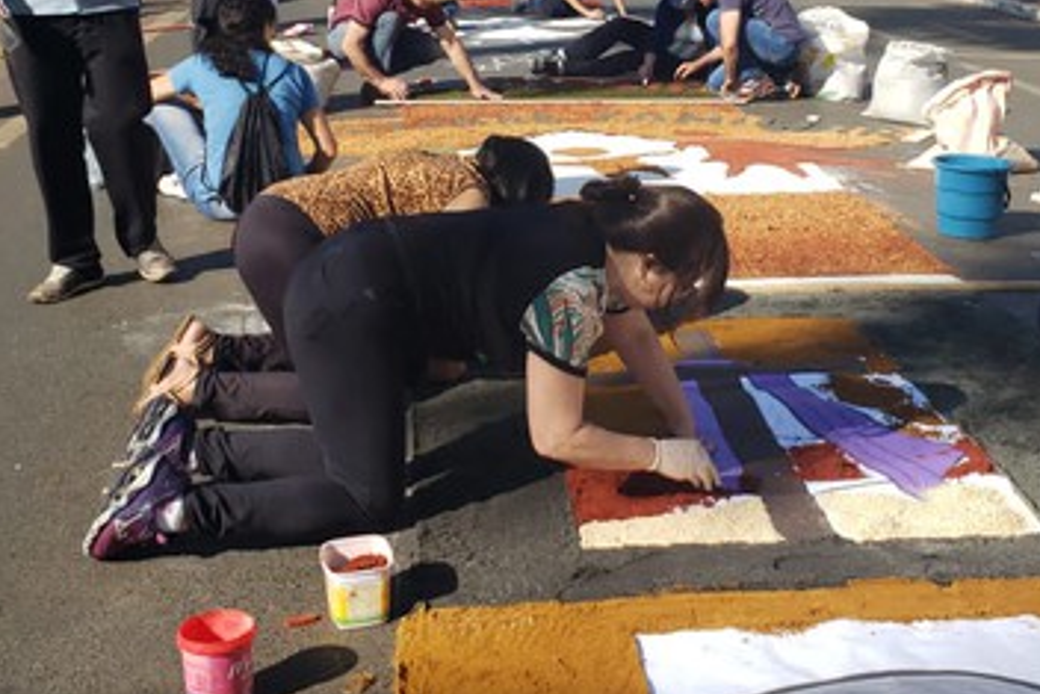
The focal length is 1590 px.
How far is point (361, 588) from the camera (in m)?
3.539
